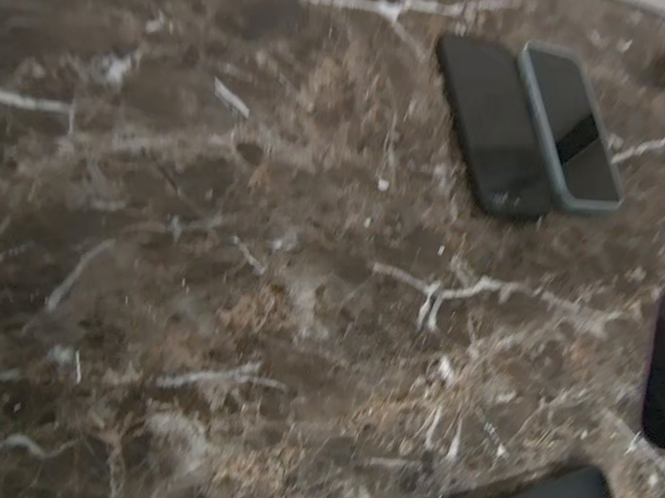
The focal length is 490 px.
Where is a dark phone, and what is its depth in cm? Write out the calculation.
Location: (496, 134)
Edges: (469, 36), (519, 217)
Apparent size = √((519 - 469)² + (217 - 36)²) = 188 px
Real size ≈ 15.1 cm
Distance = focal length · real size / apparent size = 490 · 15.1 / 188 = 39.4 cm
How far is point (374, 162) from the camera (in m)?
0.328
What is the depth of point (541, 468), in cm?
31.3
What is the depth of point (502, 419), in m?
0.311
